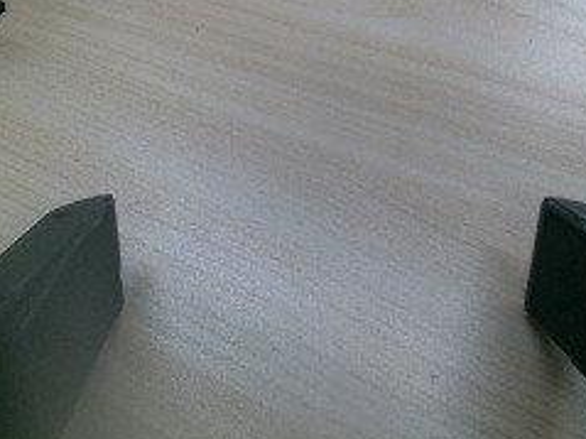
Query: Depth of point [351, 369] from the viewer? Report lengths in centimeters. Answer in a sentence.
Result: The range from the camera to point [351, 369] is 9.9 centimeters.
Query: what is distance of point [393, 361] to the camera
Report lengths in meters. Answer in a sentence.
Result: Point [393, 361] lies at roughly 0.100 meters from the camera.
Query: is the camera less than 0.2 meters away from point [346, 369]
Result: Yes
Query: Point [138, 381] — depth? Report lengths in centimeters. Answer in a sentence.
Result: From the viewpoint of this photo, point [138, 381] is 9.7 centimeters away.
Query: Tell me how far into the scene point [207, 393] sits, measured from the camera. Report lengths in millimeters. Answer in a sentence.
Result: Along the camera's viewing axis, point [207, 393] is 97 millimeters out.
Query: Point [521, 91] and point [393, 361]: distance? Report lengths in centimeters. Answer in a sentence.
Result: distance from point [521, 91] to point [393, 361] is roughly 7.3 centimeters
